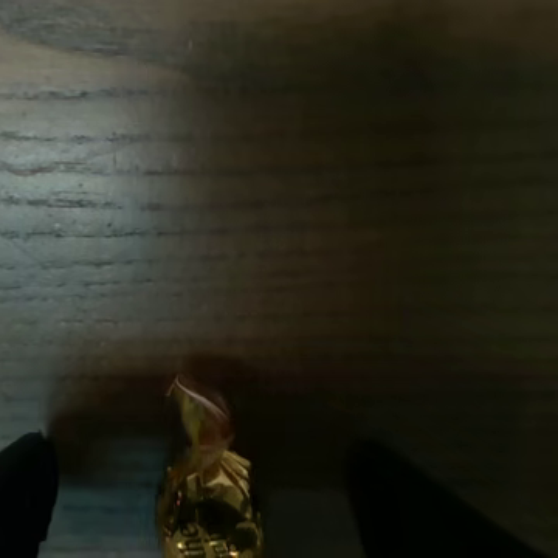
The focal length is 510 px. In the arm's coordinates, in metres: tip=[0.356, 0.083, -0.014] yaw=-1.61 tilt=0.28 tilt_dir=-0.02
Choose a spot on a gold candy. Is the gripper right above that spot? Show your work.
Gold candy: pixel (208, 504)
Spot straight below the gripper: (209, 439)
Offset right in the picture: about 0.000 m
Offset up in the picture: about -0.002 m
Picture right, in the arm's axes = (cos(yaw), sin(yaw)) = (cos(-1.61), sin(-1.61)) = (-0.039, -0.999)
Picture up, in the arm's axes = (-sin(yaw), cos(yaw)) = (0.999, -0.039)
Move = offset right * picture right + offset up * picture up = 0.000 * (-0.039, -0.999) + (-0.002) * (0.999, -0.039) = (-0.002, 0.000) m
Target = tip + move = (0.356, 0.083) + (-0.002, 0.000) = (0.354, 0.083) m
Length of the move = sqrt((-0.002)^2 + 0.000^2) = 0.002 m
Lined up (within 0.02 m)? 0.002 < 0.02, so yes
